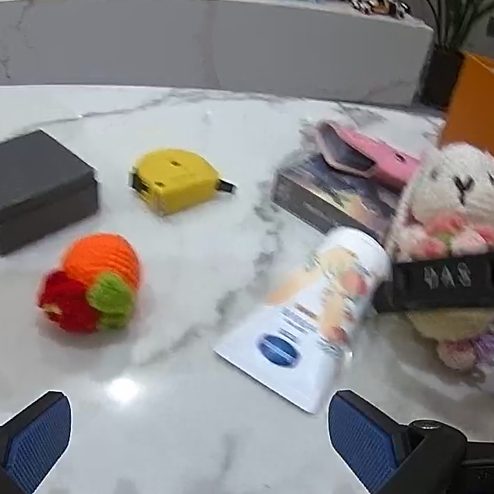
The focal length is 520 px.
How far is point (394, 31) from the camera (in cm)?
136.5
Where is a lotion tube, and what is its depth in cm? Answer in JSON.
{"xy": [306, 313], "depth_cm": 27.0}
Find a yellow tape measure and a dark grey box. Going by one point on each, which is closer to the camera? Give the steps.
Yellow tape measure: pixel (177, 180), depth ≈ 32.5 cm
Dark grey box: pixel (24, 187), depth ≈ 27.9 cm
Comparison: 27.9 < 32.5
Closer to the camera: dark grey box
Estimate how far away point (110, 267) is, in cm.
23.3
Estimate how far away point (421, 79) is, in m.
1.55
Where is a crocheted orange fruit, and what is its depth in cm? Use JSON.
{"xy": [97, 285], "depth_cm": 22.5}
